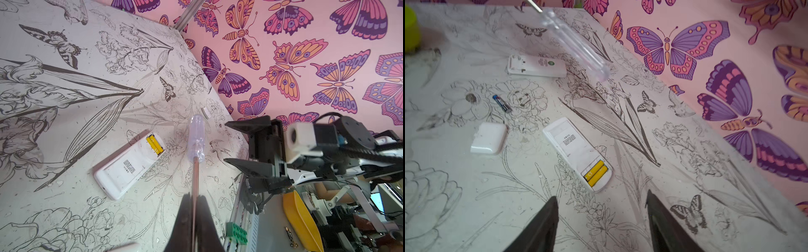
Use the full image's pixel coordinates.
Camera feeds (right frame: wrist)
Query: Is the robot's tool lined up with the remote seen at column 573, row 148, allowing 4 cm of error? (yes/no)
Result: no
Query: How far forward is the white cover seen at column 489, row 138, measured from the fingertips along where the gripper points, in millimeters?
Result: around 133 mm
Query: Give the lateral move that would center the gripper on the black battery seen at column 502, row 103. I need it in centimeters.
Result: 19 cm to the left
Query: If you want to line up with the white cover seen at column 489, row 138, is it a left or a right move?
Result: left
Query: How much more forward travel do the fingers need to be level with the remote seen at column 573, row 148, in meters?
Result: around 0.15 m
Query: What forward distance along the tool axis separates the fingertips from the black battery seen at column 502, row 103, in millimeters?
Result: around 198 mm
